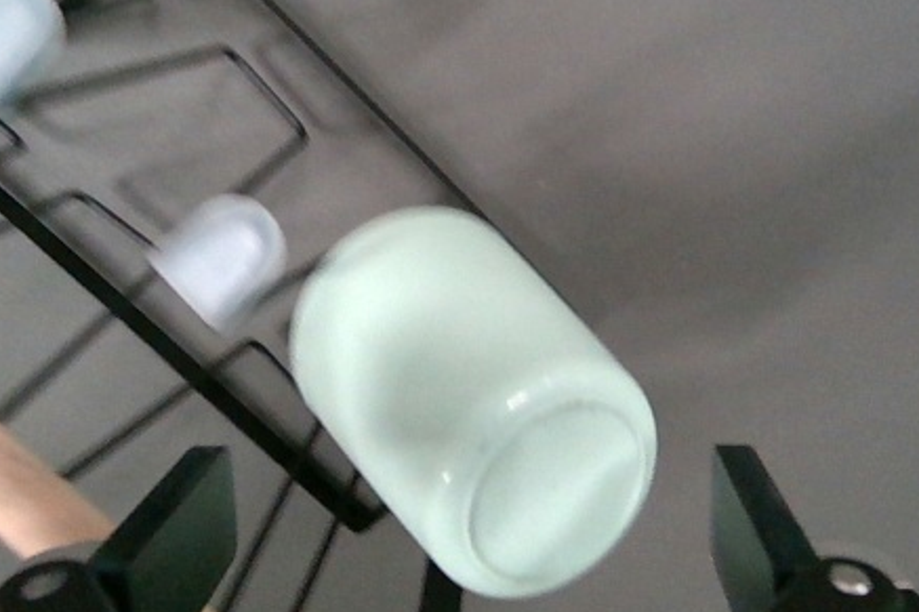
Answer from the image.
- Let me know the length of the pale green cup seen at x=474, y=406.
- Along its longest axis, the pale green cup seen at x=474, y=406 measures 9.2 cm.
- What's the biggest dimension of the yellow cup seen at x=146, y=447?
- There isn't a yellow cup in this view.
